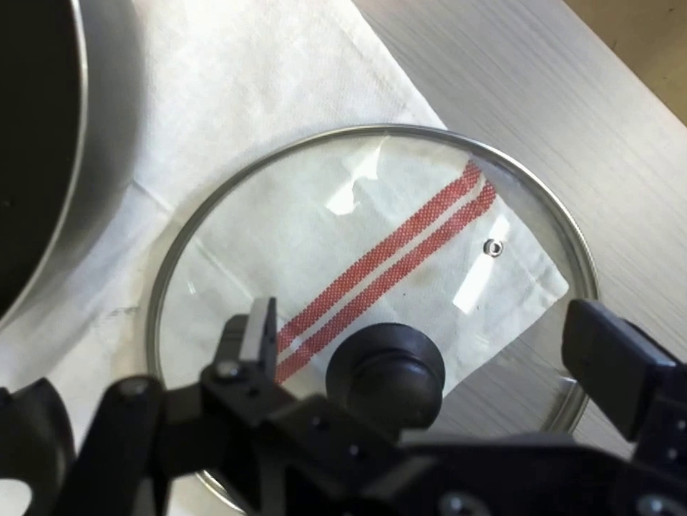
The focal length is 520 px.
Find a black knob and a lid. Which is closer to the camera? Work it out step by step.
Black knob: pixel (386, 368), depth ≈ 25.1 cm
Lid: pixel (386, 224), depth ≈ 27.8 cm
Compare the depths: 25.1 < 27.8
Closer to the camera: black knob
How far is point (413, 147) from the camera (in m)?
0.268
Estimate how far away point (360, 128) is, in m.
0.261
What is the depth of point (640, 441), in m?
0.089
